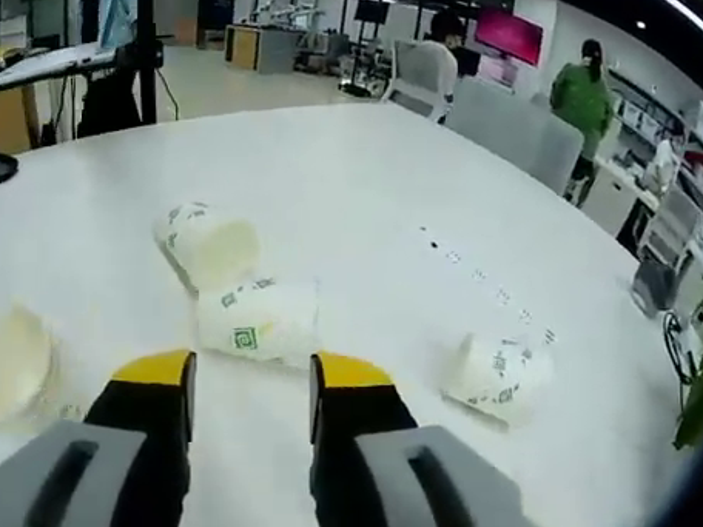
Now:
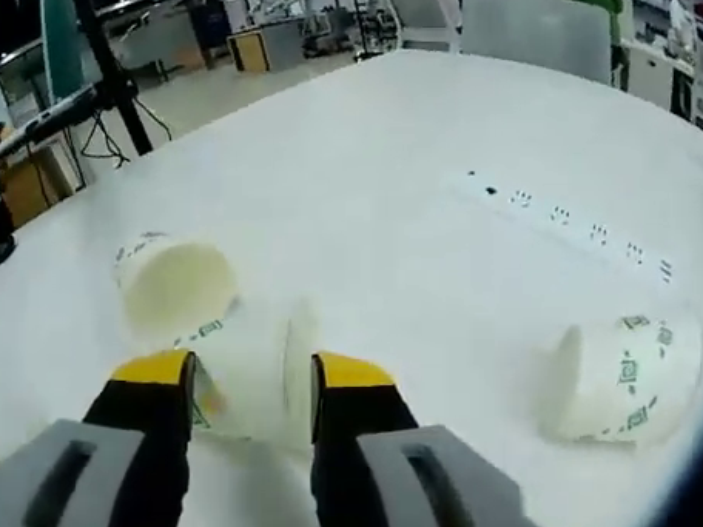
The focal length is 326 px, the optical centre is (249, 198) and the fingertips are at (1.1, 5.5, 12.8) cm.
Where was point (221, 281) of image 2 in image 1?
[253, 252]
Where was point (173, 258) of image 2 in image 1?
[234, 227]
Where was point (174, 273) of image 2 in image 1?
[229, 241]
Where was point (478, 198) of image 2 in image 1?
[425, 246]
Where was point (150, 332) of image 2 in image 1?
[204, 281]
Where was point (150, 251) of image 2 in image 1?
[215, 217]
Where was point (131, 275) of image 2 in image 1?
[198, 235]
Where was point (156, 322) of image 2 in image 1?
[210, 274]
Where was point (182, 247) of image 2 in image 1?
[241, 221]
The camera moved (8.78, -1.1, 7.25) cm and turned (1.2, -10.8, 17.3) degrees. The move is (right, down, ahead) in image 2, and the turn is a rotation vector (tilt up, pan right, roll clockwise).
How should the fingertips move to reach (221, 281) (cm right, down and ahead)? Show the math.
In image 1: (253, 252)
Lens distortion: small
Corrected for the turn = (253, 252) rotated by (-1.2, 10.8, -17.3) degrees = (332, 247)
Shift in x = 332 - 221 = 111 px
Pixels from centre = 332 - 249 = 83 px
Depth = (focal length * move right - pixels from centre * move ahead) / shift = (326 * 8.78 - 83 * 7.25) / 111 = (2862.28 - 601.75) / 111 = 2260.53 / 111 = 20.4 cm
Right of the camera = (x - centre x) * depth / focal length = (221 - 249) * 20.4 / 326 = -1.8 cm
Down from the camera = (y - centre y) * depth / focal length = (281 - 198) * 20.4 / 326 = 5.2 cm
Offset = (right, down, depth) - fingertips = (-1.8, 5.2, 20.4) - (1.1, 5.5, 12.8) = (-2.9, -0.3, 7.6) cm
Is that point where the fingertips would close? no
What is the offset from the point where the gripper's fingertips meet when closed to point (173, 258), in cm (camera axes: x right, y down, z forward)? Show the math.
In image 1: (234, 227)
Lens distortion: small
Corrected for the turn = (234, 227) rotated by (-1.2, 10.8, -17.3) degrees = (305, 228)
Shift in x = 305 - 173 = 132 px
Pixels from centre = 305 - 249 = 56 px
Depth = (focal length * move right - pixels from centre * move ahead) / shift = (326 * 8.78 - 56 * 7.25) / 132 = (2862.28 - 406) / 132 = 2456.28 / 132 = 18.6 cm
Right of the camera: about -4.5 cm
Down from the camera: about 3.5 cm
Offset = (right, down, depth) - fingertips = (-4.5, 3.5, 18.6) - (1.1, 5.5, 12.8) = (-5.6, -2.0, 5.8) cm
Is that point where the fingertips would close? no
